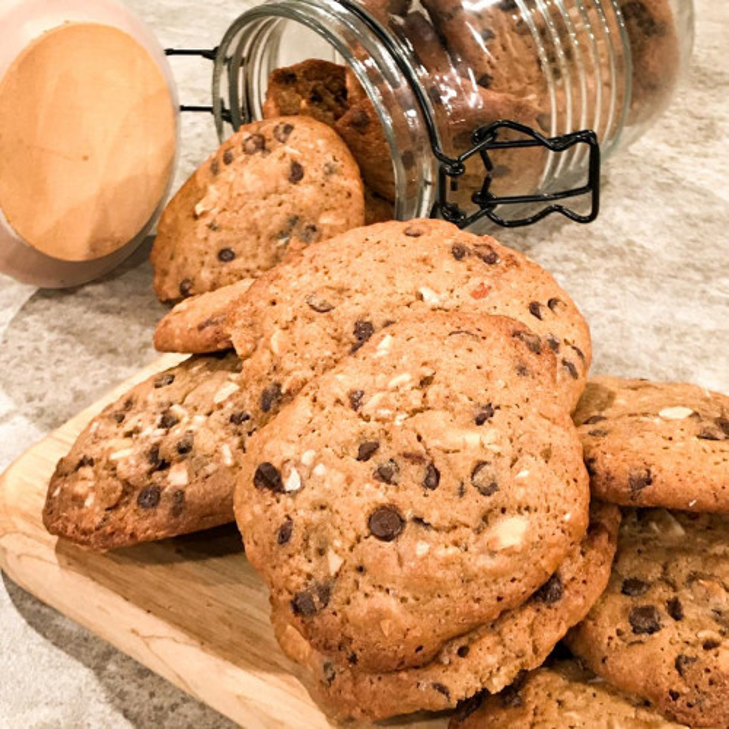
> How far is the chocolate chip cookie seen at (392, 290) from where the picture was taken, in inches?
It's roughly 13 in from the lens.
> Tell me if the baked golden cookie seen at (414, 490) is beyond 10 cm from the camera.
yes
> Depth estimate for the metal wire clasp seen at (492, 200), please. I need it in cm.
Close to 39 cm.
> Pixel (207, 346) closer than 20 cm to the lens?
no
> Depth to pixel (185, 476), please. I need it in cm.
About 32 cm from the camera.
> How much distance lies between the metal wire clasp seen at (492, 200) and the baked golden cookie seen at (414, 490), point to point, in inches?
approx 5 in
